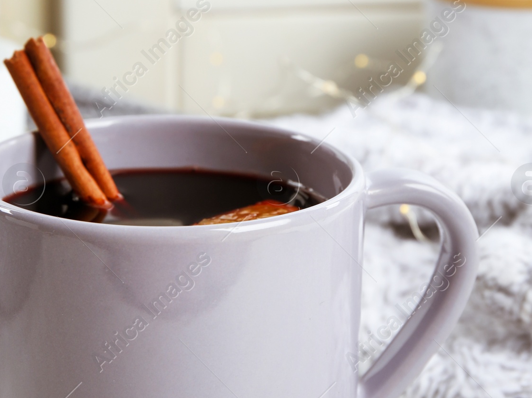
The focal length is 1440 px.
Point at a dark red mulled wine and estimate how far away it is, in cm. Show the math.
Pixel: (171, 198)
Edges: (6, 202), (320, 195)
Span in the image = sqrt((320 - 6)^2 + (202 - 195)^2) = 314 px
Actual span ≈ 8.1 cm
Distance from the camera = focal length * actual span / span in the image = 1440 * 8.1 / 314 = 37.1 cm
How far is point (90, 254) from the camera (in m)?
0.315
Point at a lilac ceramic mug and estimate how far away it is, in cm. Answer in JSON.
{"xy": [185, 356], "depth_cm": 31.6}
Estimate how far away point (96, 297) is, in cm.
31.6
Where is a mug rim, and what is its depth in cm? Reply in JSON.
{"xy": [155, 229], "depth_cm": 31.1}
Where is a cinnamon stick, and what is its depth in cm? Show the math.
Pixel: (69, 114)
Edges: (29, 38), (114, 200)
Span in the image = sqrt((114 - 29)^2 + (200 - 38)^2) = 183 px
Actual span ≈ 4.8 cm
Distance from the camera = focal length * actual span / span in the image = 1440 * 4.8 / 183 = 37.8 cm
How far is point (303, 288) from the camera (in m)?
0.322
